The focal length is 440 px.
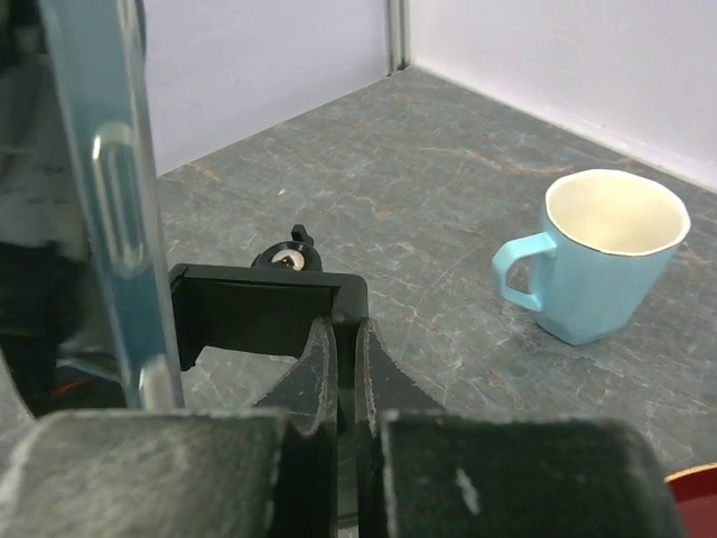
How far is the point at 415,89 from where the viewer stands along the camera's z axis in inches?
25.79

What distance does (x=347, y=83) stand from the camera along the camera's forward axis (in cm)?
74.4

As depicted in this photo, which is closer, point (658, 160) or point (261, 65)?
point (658, 160)

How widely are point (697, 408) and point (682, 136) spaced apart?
31.6cm

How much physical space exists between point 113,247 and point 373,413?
1.89 inches

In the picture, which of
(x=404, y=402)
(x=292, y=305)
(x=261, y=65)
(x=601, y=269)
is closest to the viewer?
(x=404, y=402)

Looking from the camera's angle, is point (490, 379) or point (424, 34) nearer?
point (490, 379)

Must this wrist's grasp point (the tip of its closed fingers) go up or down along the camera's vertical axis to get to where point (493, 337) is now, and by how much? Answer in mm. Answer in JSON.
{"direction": "down", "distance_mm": 33}

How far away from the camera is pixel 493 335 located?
0.348 m

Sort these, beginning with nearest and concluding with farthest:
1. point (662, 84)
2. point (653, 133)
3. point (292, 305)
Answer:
point (292, 305)
point (662, 84)
point (653, 133)

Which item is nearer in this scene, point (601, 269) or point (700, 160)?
point (601, 269)

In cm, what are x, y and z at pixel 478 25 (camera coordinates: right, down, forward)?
(17.1, -34.2, 60.8)

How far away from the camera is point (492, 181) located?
1.586 feet

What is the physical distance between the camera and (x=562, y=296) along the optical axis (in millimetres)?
294

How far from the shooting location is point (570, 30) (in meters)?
0.507

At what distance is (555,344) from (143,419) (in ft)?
1.148

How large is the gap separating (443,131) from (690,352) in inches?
14.48

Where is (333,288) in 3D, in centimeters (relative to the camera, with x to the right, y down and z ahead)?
(-0.8, 0.6, 15.1)

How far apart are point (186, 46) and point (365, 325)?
579 mm

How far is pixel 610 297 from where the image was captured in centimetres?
27.5

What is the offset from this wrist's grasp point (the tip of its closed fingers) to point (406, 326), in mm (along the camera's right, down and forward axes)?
(43, 26, 214)

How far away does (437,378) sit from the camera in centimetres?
32.8

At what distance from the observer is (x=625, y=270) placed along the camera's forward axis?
254 millimetres

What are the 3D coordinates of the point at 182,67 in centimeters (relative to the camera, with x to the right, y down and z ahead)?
(-23.3, -27.0, 58.1)

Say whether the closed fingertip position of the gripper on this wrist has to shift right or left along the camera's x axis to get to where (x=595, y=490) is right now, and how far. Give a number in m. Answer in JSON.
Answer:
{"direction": "right", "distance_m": 0.019}

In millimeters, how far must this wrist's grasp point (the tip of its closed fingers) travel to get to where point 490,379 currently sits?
210

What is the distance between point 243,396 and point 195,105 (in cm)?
45.7
